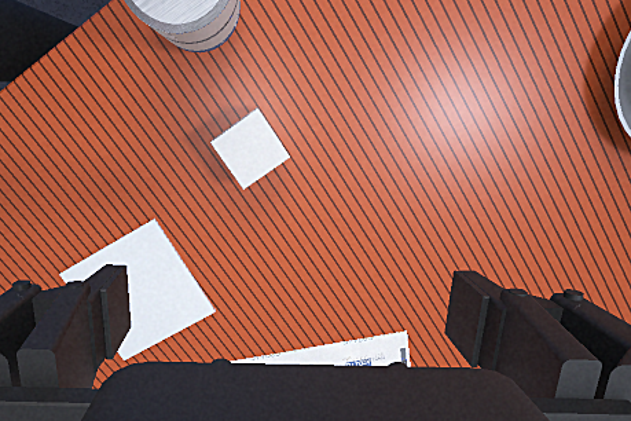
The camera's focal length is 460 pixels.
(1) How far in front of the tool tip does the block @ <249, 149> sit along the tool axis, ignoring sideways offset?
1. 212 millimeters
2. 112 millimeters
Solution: 1.
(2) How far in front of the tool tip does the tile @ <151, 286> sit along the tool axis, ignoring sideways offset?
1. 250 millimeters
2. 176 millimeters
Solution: 1.
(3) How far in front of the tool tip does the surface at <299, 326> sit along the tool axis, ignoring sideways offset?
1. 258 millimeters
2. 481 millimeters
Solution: 1.
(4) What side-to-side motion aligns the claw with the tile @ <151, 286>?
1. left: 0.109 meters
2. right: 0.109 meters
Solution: 1.
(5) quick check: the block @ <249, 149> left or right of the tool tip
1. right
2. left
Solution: 2.
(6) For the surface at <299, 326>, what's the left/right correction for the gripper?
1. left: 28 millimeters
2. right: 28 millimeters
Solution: 2.
